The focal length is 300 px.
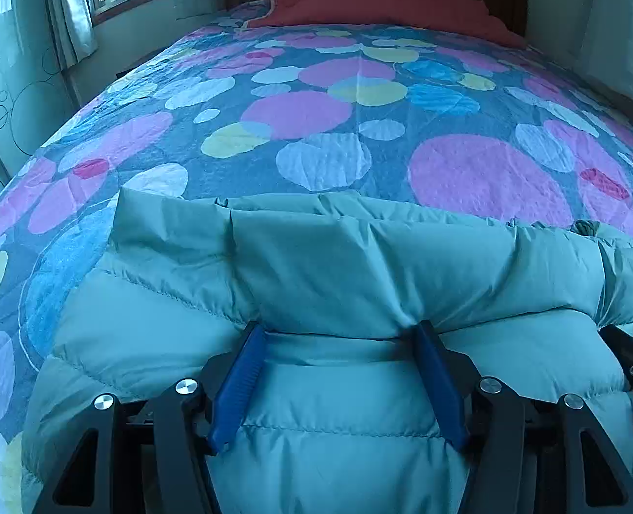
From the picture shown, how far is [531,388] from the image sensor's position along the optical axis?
0.09m

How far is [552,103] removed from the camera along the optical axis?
35.4cm

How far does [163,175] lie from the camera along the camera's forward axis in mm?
244

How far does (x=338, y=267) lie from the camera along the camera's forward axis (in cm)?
11.2

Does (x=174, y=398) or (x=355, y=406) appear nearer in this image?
(x=174, y=398)

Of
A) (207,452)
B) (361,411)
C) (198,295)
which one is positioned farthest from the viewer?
(198,295)

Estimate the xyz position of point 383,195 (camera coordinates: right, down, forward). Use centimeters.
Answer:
(4.7, -4.4, 20.8)

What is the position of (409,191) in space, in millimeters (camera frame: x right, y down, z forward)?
(68, -48, 210)

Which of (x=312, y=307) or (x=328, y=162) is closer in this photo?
(x=312, y=307)

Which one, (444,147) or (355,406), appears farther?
(444,147)

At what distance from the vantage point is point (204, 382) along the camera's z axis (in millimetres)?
77

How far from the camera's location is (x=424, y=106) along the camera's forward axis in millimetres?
303

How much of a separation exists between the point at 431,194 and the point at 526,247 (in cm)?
11.0

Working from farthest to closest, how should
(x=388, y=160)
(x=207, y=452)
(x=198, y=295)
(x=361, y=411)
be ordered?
(x=388, y=160) → (x=198, y=295) → (x=361, y=411) → (x=207, y=452)

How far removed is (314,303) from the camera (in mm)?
116

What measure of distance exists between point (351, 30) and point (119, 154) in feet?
2.29

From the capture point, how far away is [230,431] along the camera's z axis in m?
0.07

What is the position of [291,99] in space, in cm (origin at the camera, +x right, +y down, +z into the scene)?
(-3.2, -18.8, 32.6)

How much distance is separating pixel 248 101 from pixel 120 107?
287 mm

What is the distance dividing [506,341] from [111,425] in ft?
0.45

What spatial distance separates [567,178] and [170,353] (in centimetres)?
35.2

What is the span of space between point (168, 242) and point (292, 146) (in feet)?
0.53

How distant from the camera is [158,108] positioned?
0.36 metres
